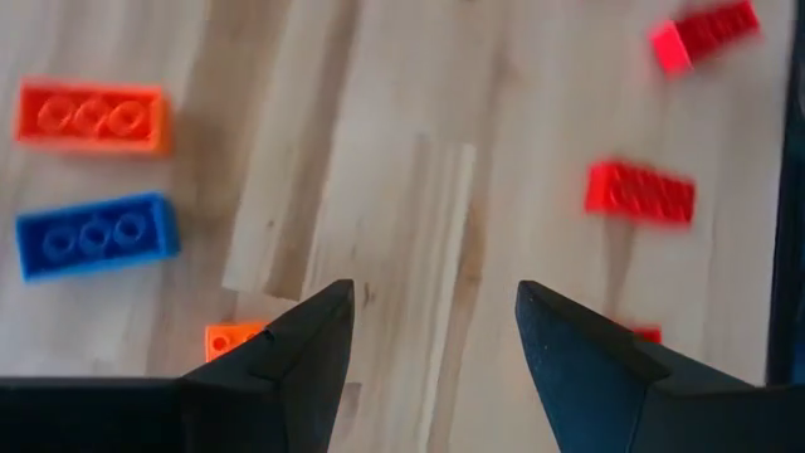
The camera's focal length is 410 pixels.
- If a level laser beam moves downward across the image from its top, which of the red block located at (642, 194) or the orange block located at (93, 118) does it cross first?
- the orange block
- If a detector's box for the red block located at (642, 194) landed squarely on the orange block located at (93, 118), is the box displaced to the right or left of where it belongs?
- left
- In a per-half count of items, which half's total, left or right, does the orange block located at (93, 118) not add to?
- right
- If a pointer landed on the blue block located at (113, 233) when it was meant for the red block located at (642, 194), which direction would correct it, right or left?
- right
